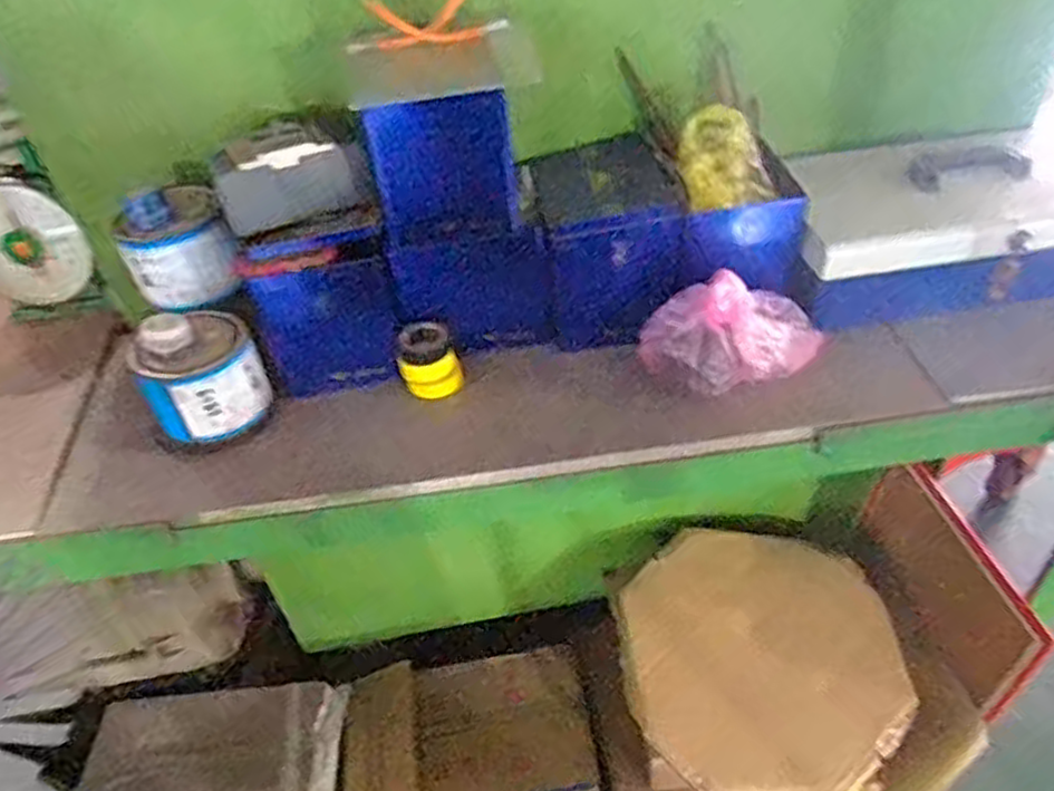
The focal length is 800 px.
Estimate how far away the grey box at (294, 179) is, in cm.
70.7
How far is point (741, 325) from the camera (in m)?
0.717
